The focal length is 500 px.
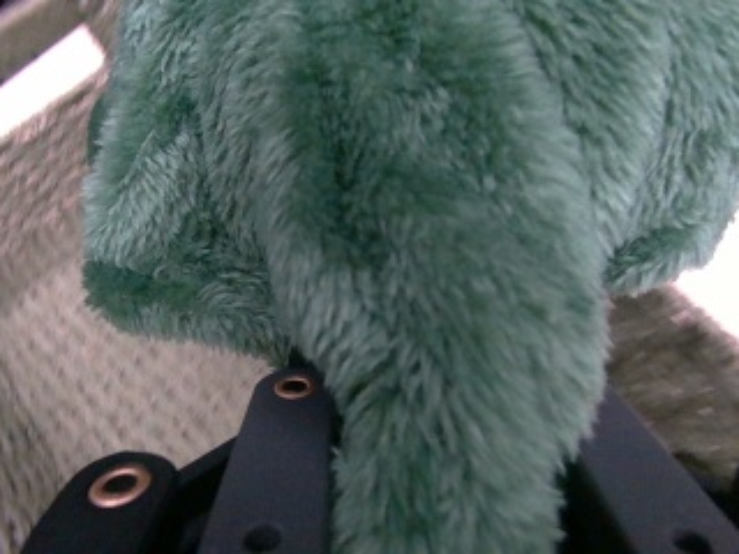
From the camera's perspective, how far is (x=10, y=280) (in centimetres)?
30.8

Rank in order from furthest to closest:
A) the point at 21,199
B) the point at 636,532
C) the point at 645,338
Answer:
the point at 21,199, the point at 645,338, the point at 636,532

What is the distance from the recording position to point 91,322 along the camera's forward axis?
0.970ft

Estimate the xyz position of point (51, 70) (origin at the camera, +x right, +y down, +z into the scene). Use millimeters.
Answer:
(-235, -153, 363)

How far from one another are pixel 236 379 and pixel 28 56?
0.19m

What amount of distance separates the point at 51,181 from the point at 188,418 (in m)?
0.17

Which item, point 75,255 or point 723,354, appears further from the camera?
point 75,255

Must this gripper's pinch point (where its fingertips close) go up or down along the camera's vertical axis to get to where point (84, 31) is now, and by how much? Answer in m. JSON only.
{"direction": "up", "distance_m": 0.131}

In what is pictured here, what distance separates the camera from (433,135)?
0.07 meters

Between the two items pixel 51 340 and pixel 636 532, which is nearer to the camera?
pixel 636 532

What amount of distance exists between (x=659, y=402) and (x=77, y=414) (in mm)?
289

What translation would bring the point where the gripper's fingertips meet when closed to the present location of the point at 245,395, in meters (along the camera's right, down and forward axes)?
(-0.075, 0.058, 0.160)

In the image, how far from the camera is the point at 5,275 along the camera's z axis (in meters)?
0.31

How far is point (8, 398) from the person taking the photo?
0.931 ft

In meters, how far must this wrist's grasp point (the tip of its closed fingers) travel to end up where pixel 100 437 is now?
0.24

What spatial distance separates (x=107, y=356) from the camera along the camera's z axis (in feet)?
0.94

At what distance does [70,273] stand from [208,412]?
0.421 feet

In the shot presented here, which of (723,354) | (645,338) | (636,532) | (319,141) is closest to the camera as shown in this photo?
(636,532)

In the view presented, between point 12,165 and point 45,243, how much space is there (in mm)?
57

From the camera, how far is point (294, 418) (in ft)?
0.23

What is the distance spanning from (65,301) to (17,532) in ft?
0.42

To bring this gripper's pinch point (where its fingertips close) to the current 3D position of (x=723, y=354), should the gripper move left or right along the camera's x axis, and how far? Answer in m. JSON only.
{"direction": "right", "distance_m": 0.099}

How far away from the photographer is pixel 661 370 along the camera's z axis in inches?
6.86

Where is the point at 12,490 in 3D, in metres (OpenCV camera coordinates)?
(-0.182, 0.109, 0.249)

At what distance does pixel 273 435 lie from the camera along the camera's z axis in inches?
2.62

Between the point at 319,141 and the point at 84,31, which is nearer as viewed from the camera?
the point at 319,141

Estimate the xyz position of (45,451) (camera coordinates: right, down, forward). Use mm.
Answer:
(-182, 98, 275)
